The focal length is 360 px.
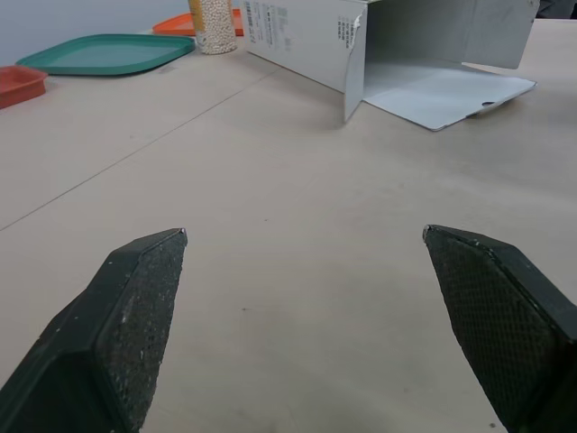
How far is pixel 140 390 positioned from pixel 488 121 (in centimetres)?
31.7

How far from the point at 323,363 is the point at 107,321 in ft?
0.313

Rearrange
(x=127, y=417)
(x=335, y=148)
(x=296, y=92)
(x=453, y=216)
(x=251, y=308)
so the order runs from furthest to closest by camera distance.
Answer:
(x=296, y=92) → (x=335, y=148) → (x=453, y=216) → (x=251, y=308) → (x=127, y=417)

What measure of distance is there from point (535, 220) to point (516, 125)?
0.414 ft

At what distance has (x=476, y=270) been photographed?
0.076m

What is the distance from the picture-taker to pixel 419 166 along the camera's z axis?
0.244 metres

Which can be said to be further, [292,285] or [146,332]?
[292,285]

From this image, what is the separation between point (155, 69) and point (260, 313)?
42.0 centimetres

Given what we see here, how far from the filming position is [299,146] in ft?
0.903

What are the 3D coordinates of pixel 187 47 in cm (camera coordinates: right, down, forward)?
(-14.6, -24.2, 50.3)

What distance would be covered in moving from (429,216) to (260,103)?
213 mm

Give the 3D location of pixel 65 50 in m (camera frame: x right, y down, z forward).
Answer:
(-0.352, -0.261, 0.551)

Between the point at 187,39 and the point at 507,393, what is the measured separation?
591 mm

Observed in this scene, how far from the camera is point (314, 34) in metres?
0.351

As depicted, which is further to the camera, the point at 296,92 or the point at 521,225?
the point at 296,92

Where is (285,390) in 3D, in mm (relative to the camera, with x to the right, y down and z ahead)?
(-1, 63, 127)

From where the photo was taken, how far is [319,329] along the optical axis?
145mm

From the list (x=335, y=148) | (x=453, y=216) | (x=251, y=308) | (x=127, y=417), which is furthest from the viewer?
(x=335, y=148)

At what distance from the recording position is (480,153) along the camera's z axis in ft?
0.831

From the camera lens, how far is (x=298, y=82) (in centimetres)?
38.6

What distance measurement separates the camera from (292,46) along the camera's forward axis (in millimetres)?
391

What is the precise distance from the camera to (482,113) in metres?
0.303
